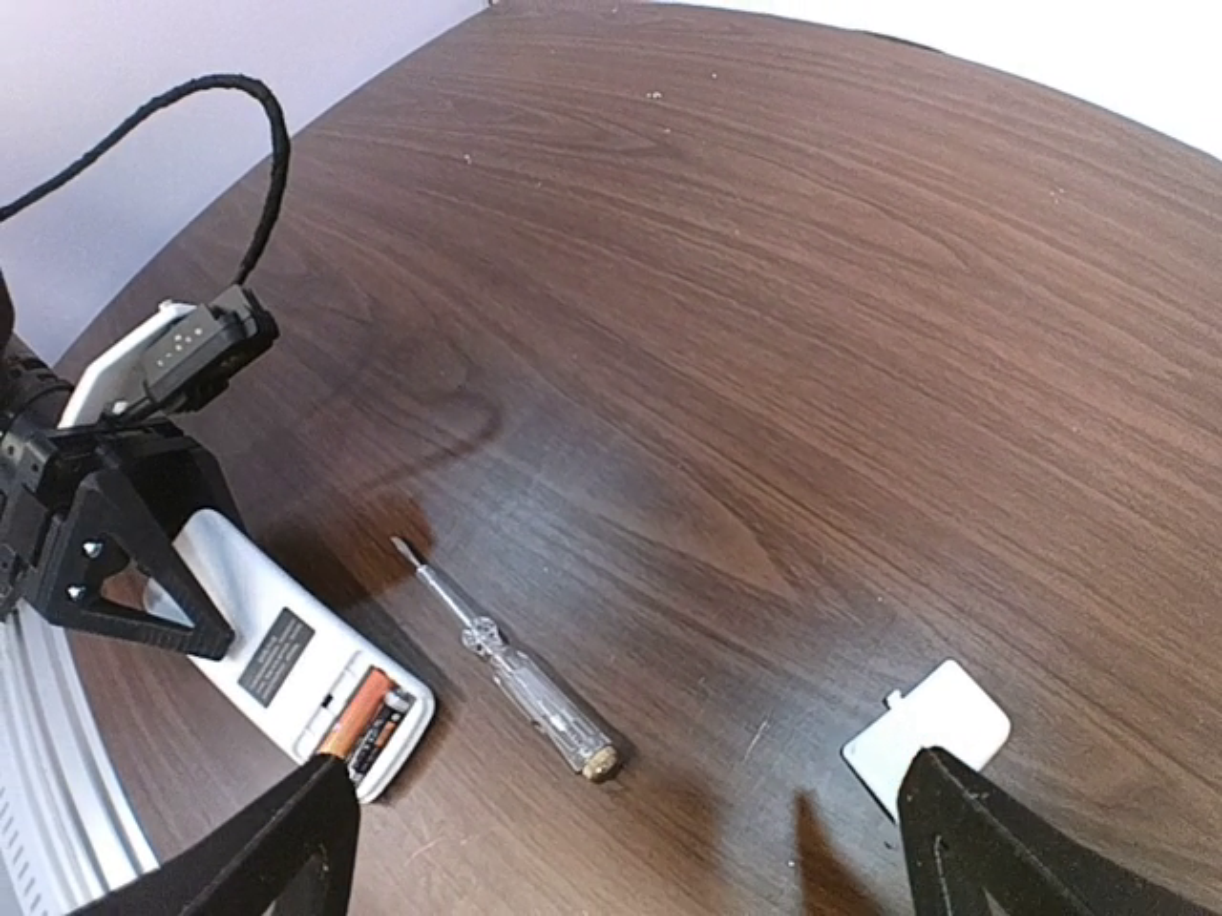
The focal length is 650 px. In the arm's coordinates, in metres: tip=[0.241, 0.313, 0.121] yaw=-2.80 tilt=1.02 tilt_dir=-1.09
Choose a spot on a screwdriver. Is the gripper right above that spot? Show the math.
Screwdriver: at (537, 695)
Where the gripper would land: (707, 816)
Offset right in the picture ≈ -0.053 m
Offset up in the picture ≈ 0.042 m
Picture right, in the arm's axes = (cos(yaw), sin(yaw)) = (cos(-2.80), sin(-2.80)) = (-0.942, -0.335)
Picture up, in the arm's axes = (-sin(yaw), cos(yaw)) = (0.335, -0.942)
Move = offset right × picture right + offset up × picture up = -0.053 × (-0.942, -0.335) + 0.042 × (0.335, -0.942) = (0.064, -0.022) m
Target = tip + move = (0.241, 0.313) + (0.064, -0.022) = (0.305, 0.291) m
Length of the move = √(0.064² + (-0.022)²) = 0.068 m
Lined up (within 0.02 m)? 0.068 ≥ 0.02, so no
